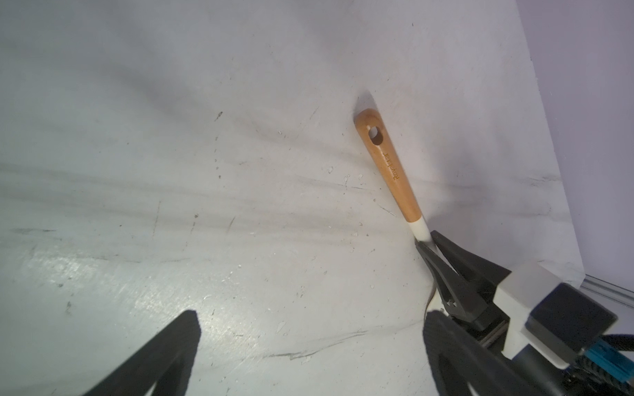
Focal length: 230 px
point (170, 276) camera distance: 16.7 cm
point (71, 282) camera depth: 14.2 cm
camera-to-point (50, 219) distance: 13.1 cm
